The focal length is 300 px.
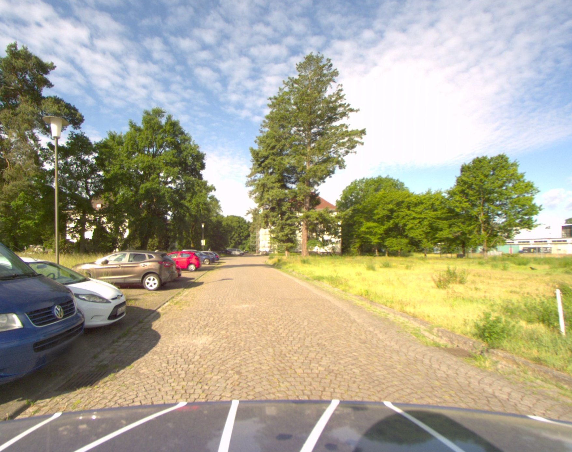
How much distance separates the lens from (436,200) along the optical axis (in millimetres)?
45876

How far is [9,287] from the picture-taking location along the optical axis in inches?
125

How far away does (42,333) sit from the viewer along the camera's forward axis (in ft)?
9.35

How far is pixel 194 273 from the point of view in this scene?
20.0m

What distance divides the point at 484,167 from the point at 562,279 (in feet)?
71.2

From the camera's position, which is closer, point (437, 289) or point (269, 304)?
point (269, 304)

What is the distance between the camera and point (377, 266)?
85.9 ft

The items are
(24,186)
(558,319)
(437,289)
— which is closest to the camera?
(558,319)

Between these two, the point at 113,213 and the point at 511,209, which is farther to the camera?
the point at 113,213

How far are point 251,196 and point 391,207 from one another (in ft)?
71.2

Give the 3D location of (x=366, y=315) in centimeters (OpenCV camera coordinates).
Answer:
(208, 244, 830)

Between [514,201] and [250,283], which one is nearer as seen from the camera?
[250,283]

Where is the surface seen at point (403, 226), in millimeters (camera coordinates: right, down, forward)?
(18644, 293, 53283)

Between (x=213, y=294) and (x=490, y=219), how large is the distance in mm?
37081

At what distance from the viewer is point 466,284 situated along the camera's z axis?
15.1 meters

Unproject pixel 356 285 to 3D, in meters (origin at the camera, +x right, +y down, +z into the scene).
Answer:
(2.93, 2.62, 13.51)

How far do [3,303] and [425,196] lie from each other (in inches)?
2003

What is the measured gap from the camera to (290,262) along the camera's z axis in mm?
28700

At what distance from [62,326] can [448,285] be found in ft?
48.1

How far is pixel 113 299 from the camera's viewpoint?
554 cm

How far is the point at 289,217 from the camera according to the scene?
147ft

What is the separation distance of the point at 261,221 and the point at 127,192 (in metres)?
23.7

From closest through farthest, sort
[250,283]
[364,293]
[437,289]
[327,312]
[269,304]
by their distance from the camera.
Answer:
[327,312] < [269,304] < [364,293] < [437,289] < [250,283]
